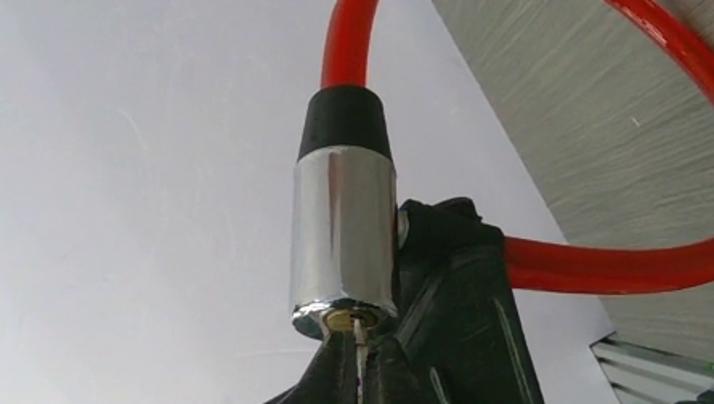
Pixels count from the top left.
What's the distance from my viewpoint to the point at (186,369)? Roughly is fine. approximately 660 millimeters
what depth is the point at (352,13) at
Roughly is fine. approximately 204 millimeters
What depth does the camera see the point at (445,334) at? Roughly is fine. approximately 171 millimeters
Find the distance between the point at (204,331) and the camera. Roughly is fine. approximately 664 millimeters
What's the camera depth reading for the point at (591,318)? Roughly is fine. approximately 685 millimeters
